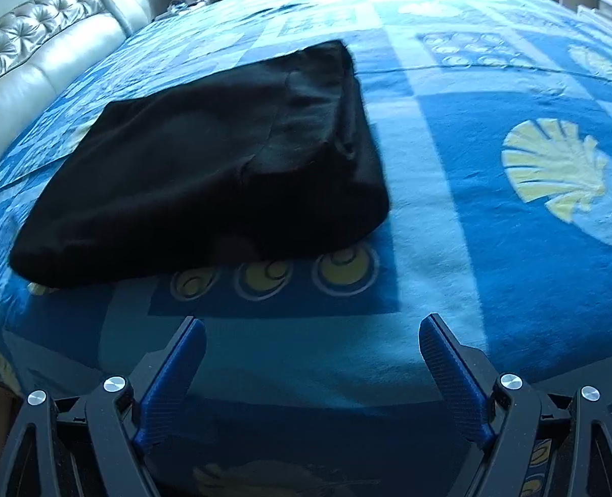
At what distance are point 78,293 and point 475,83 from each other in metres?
0.399

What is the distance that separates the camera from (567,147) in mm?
168

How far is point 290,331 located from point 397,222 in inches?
3.33

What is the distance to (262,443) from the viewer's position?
4.78 inches

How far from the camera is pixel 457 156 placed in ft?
0.623

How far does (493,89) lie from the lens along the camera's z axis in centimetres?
22.7

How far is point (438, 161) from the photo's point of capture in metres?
0.191

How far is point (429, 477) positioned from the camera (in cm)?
9.6

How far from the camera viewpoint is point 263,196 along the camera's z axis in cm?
14.5

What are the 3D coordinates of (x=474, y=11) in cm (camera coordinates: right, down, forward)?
(32.2, -45.4, 39.9)

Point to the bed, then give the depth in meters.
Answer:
(537, 262), 0.132 meters

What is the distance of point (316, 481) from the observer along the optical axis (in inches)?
4.25

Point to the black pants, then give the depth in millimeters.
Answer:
[208,171], 162 millimeters

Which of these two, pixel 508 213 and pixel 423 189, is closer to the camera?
pixel 508 213

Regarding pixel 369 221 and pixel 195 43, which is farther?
pixel 195 43

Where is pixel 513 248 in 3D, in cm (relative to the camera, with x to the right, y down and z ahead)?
(11.2, 0.1, 14.1)

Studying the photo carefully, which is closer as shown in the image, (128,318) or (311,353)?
(311,353)

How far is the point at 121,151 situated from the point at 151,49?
834mm

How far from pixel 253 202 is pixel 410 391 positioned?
0.113 meters
